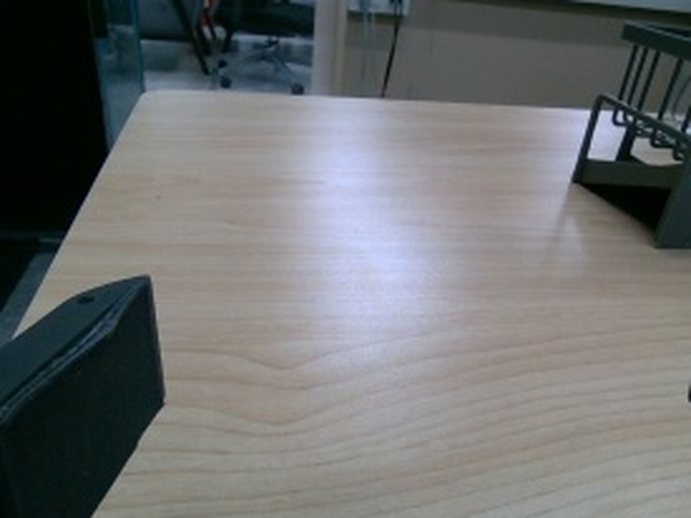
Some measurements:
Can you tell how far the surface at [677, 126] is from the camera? 294 millimetres
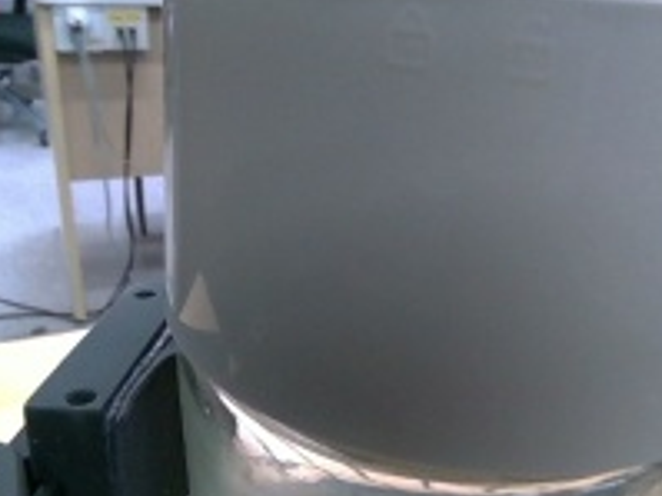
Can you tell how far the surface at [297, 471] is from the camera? 61 millimetres
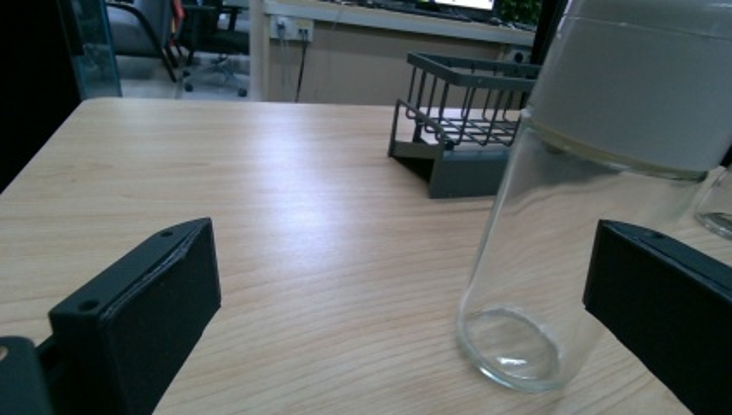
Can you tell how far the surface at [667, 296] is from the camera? 73 millimetres
